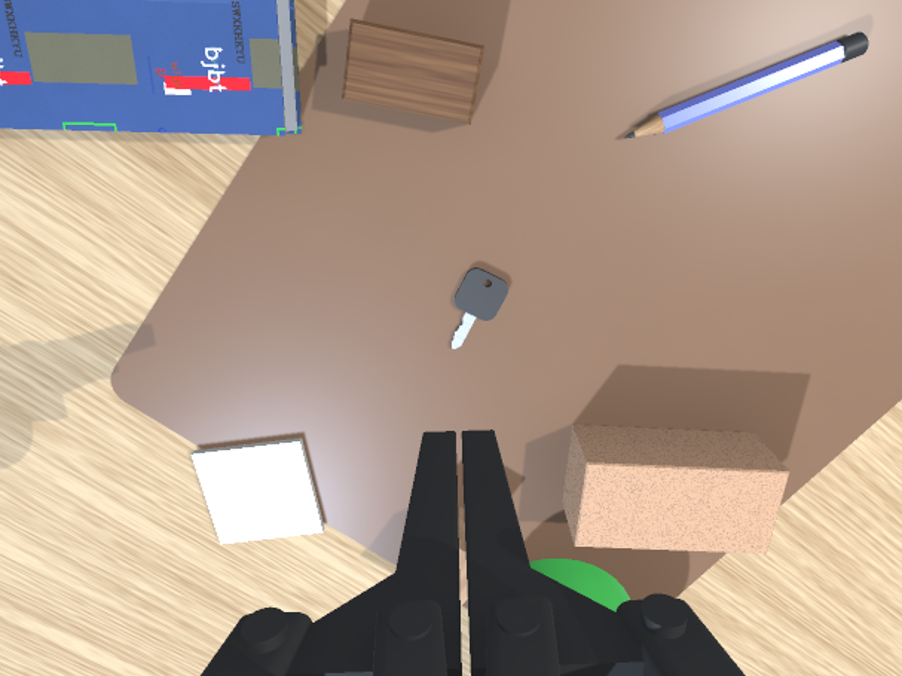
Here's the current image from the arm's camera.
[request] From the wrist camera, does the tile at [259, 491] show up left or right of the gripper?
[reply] left
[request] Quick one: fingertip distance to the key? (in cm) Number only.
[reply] 19.1
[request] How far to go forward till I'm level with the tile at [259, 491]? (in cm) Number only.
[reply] 19.0
